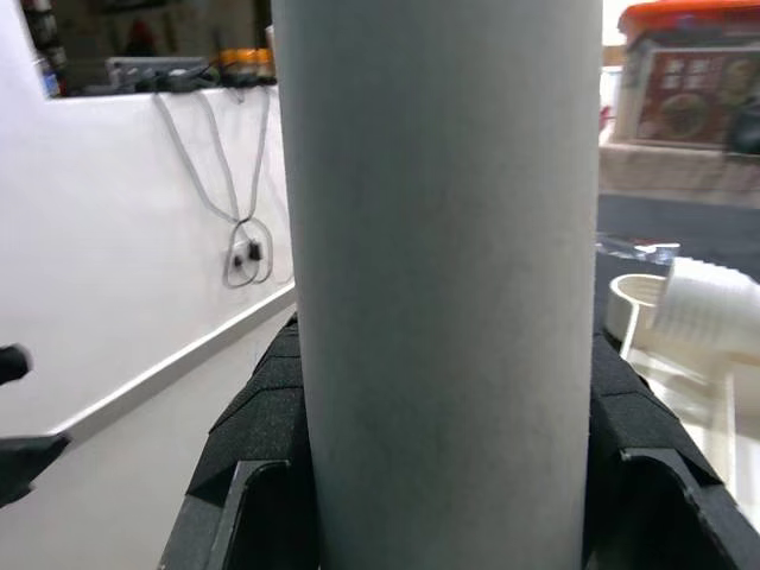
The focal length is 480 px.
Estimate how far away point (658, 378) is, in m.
0.282
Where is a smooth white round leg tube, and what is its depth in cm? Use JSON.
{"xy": [442, 119], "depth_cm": 5.2}
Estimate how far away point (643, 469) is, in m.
0.060
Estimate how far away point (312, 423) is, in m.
0.061
